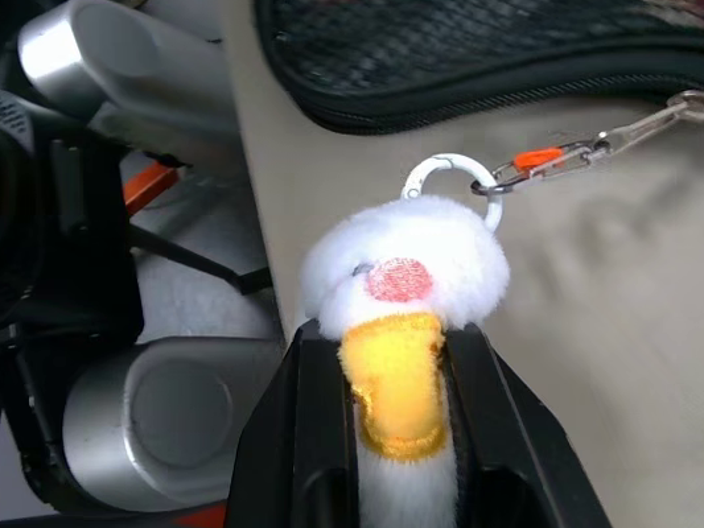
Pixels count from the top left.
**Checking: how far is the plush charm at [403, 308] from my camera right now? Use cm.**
approximately 7.6 centimetres

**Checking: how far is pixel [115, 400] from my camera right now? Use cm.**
approximately 24.3 centimetres

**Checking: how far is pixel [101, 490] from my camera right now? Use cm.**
approximately 24.4 centimetres

